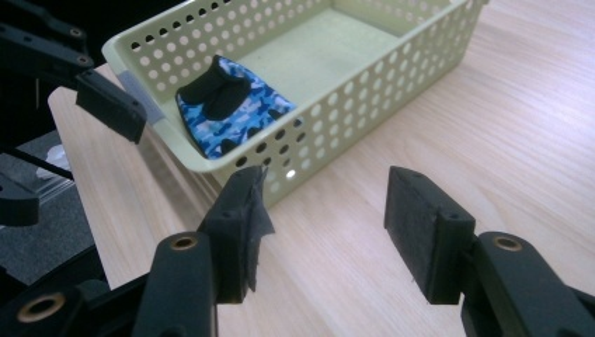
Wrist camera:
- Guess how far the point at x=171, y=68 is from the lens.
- ~12.9 inches
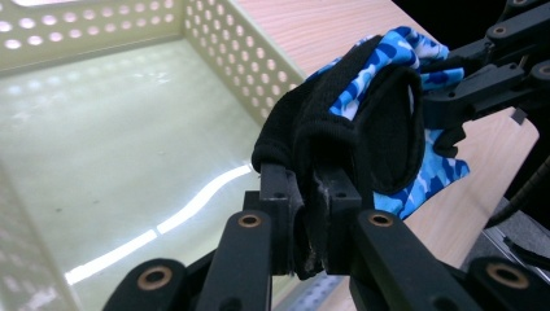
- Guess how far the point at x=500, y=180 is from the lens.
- ~14.8 inches
